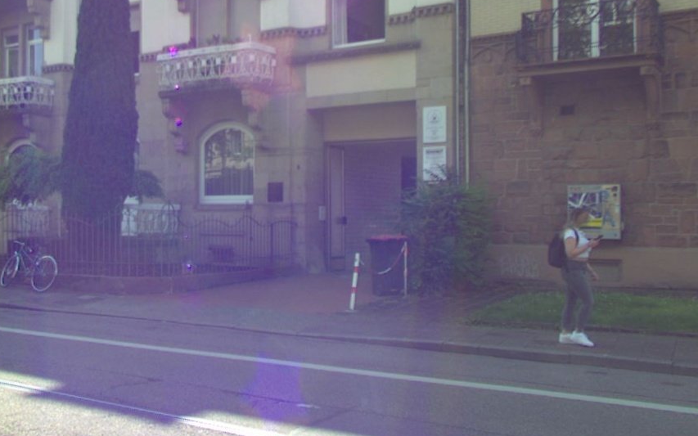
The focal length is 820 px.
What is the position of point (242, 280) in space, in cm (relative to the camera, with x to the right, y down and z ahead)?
(-225, 129, 1724)

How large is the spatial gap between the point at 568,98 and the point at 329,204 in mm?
6007

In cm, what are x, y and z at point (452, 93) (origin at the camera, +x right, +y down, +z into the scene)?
(210, -258, 1811)

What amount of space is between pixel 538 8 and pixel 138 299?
9.86m

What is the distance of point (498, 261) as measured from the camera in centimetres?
1783

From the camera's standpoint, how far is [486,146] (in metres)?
18.0

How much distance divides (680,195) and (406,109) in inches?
231

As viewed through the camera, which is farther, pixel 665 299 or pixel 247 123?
pixel 247 123

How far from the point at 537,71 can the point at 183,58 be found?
8.16 meters

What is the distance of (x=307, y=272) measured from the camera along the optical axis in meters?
19.6

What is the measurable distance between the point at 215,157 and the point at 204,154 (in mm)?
397

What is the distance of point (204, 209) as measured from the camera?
2063 centimetres

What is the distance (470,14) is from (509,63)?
1345mm

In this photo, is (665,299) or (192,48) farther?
(192,48)

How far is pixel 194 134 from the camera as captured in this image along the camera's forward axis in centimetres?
2091

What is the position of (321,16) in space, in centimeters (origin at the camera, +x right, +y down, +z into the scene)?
(-68, -470, 1978)

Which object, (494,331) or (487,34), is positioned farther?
(487,34)

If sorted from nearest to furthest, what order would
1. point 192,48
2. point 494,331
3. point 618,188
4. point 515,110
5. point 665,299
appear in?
point 494,331
point 665,299
point 618,188
point 515,110
point 192,48

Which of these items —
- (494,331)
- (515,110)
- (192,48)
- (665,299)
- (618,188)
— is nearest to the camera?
(494,331)

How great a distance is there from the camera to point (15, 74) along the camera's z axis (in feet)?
82.4

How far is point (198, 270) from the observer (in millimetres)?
17030

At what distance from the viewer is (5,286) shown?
52.0 feet

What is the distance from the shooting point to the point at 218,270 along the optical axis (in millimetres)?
16910
